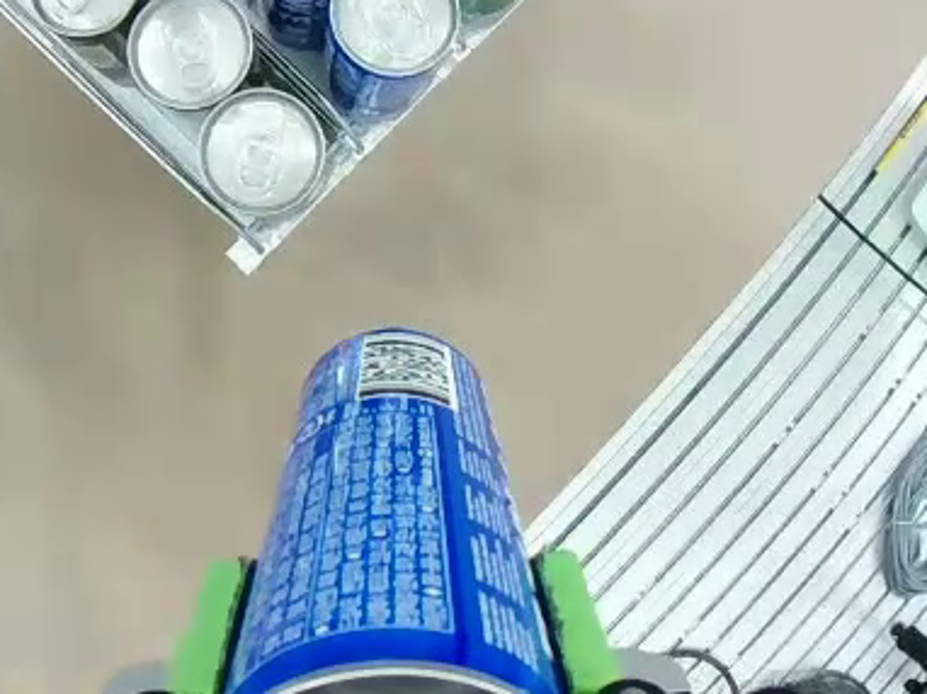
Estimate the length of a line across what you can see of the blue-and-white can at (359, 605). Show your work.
Actual size ≈ 4.3 cm
Endpoints: (246, 605), (539, 605)
Size in the image = 539 - 246 = 293 px
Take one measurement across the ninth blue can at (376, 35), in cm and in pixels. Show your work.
Actual size ≈ 5.0 cm
Endpoints: (331, 35), (457, 35)
Size in the image = 457 - 331 = 126 px
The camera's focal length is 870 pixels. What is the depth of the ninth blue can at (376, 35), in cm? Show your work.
Distance = focal length × actual size / size in the image = 870 × 5.0 / 126 = 34.5 cm
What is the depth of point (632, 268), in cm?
50.1
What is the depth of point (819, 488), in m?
0.679
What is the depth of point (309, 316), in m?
0.482
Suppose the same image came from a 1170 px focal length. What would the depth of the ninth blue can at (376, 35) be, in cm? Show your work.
Distance = focal length × actual size / size in the image = 1170 × 5.0 / 126 = 46.4 cm
